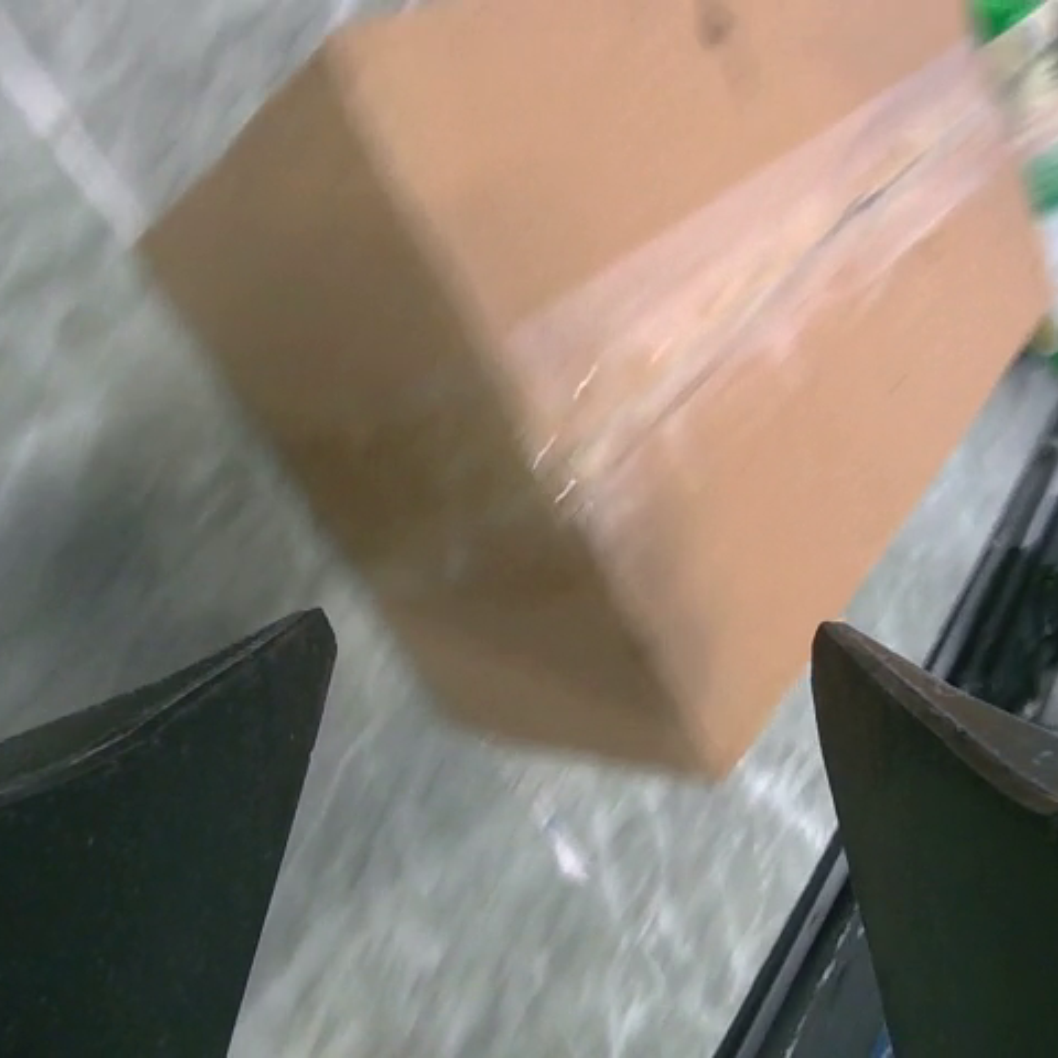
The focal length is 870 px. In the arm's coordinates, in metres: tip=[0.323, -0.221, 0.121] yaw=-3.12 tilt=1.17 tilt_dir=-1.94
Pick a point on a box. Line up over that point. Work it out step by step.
Box: pixel (616, 307)
Where the gripper would land: (305, 640)
Offset right in the picture: about 0.016 m
Offset up in the picture: about 0.067 m
Picture right, in the arm's axes = (cos(yaw), sin(yaw)) = (cos(-3.12), sin(-3.12)) = (-1.000, -0.022)
Picture up, in the arm's axes = (-sin(yaw), cos(yaw)) = (0.022, -1.000)
Move = offset right * picture right + offset up * picture up = 0.016 * (-1.000, -0.022) + 0.067 * (0.022, -1.000) = (-0.015, -0.067) m
Target = tip + move = (0.323, -0.221) + (-0.015, -0.067) = (0.308, -0.288) m
Length of the move = sqrt((-0.015)^2 + (-0.067)^2) = 0.069 m
Already lined up (within 0.02 m)? 0.069 >= 0.02, so no
